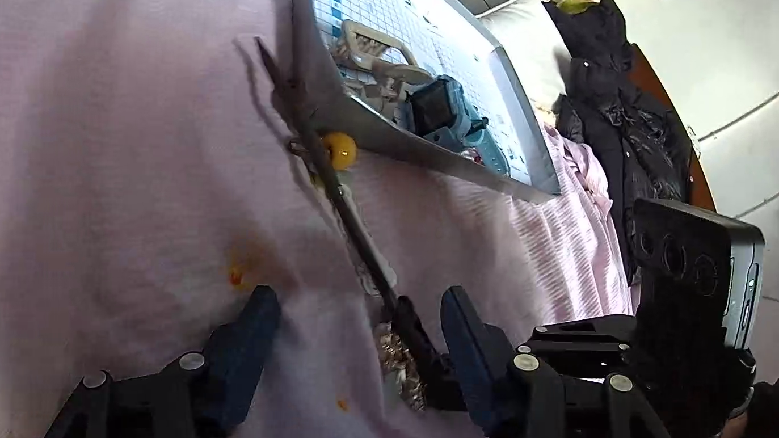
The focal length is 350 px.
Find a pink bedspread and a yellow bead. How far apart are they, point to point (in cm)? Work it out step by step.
Pink bedspread: pixel (100, 183), depth ≈ 8.9 cm
Yellow bead: pixel (340, 145), depth ≈ 16.7 cm
Gap in the image plane ≈ 7.7 cm
Depth gap = 16.7 − 8.9 = 7.8 cm
Total distance = √(gap in the image plane² + depth gap²) = √(7.7² + 7.8²) = 11.0 cm
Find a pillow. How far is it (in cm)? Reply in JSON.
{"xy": [519, 24], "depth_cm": 77.1}
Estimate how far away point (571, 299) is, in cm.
33.7
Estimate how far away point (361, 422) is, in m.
0.115
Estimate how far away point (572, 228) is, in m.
0.423
